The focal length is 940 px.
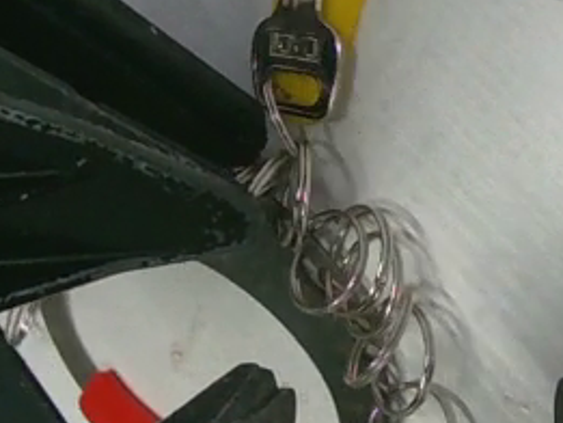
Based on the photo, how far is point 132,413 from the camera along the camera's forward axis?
0.862ft

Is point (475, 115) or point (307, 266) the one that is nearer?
point (475, 115)

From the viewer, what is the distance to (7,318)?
0.310 meters

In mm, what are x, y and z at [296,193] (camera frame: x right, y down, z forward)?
(4, -4, 209)

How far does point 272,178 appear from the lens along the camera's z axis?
21.3 cm

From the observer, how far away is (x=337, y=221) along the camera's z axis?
20.2 cm

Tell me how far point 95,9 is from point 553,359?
10.8cm

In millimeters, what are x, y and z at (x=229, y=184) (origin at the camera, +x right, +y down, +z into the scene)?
(-9, -5, 181)

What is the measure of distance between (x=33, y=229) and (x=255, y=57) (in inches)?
2.26

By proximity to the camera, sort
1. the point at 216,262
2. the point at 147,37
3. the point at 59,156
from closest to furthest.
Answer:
1. the point at 59,156
2. the point at 147,37
3. the point at 216,262

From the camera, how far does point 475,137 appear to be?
0.175 meters

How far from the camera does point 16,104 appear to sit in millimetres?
159

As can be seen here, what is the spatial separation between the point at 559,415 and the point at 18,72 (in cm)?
10.2

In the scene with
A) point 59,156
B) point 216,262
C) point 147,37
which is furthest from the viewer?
point 216,262

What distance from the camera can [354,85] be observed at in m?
0.194

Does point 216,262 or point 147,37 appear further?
point 216,262

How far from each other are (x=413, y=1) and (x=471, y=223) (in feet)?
0.145

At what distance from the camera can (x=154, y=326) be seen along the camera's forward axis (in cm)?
25.5

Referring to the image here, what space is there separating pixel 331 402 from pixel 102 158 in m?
0.079

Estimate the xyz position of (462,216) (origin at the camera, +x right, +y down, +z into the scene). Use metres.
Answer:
(0.035, 0.001, 0.179)

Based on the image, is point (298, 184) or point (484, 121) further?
point (298, 184)

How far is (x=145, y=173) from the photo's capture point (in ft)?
0.570

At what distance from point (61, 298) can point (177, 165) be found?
0.411 ft
